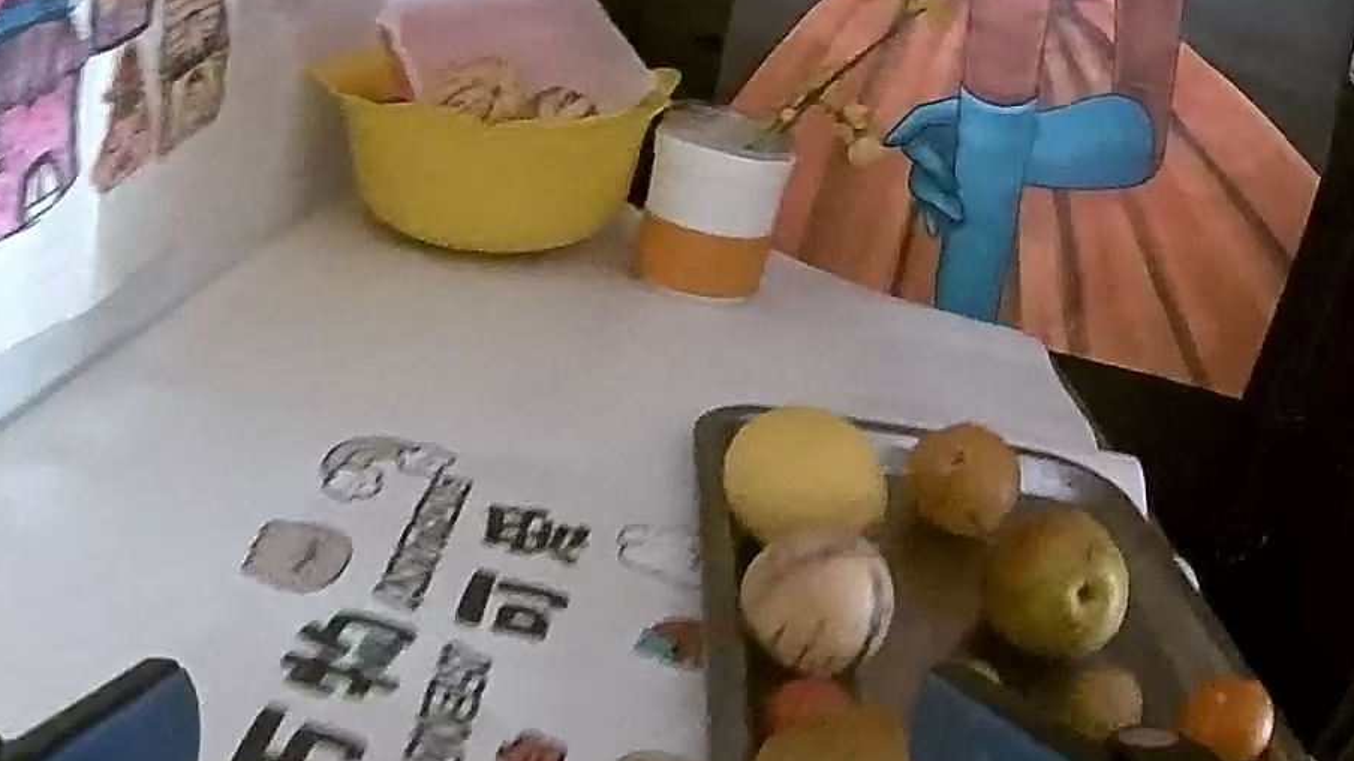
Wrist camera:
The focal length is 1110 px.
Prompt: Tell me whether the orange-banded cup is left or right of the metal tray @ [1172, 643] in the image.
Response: left

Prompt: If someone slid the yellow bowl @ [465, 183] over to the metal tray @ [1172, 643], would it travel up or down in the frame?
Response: down

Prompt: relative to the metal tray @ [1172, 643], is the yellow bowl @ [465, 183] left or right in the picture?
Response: left

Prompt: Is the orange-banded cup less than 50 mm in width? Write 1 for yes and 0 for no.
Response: 0

